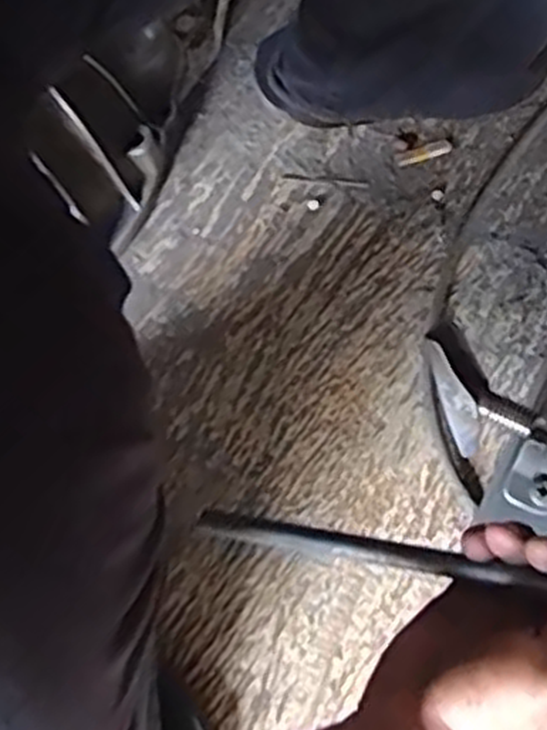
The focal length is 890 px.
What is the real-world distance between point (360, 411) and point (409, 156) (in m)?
0.20

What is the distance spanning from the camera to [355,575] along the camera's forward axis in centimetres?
56.1

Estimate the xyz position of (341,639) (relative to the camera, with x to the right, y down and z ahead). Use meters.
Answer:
(0.044, 0.164, 0.551)

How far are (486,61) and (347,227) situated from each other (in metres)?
0.17

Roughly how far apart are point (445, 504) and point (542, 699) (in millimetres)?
239

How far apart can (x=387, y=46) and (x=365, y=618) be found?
0.35 m

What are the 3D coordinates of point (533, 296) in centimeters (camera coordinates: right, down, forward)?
(18.2, -4.8, 60.2)

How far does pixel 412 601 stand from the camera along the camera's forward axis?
0.55 m

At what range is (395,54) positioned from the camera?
1.714 ft

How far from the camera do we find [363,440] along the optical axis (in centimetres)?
58.9

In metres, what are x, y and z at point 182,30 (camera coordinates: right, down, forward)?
(-0.071, -0.267, 0.709)

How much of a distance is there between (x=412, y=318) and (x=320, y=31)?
0.657 feet

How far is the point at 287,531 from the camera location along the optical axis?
0.43m

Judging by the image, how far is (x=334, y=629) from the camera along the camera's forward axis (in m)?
0.55

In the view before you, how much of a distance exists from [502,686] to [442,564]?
7.0cm

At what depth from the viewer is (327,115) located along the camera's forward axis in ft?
2.00

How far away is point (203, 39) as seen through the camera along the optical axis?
0.71 metres

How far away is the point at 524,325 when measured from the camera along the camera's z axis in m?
0.60
